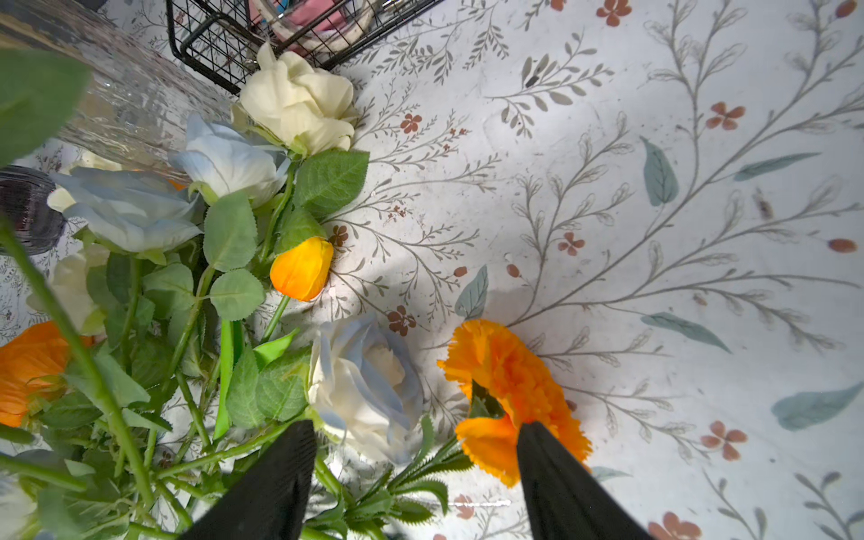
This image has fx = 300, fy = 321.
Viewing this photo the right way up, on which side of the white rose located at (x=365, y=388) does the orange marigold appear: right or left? right
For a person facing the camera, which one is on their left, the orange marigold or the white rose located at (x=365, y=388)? the orange marigold
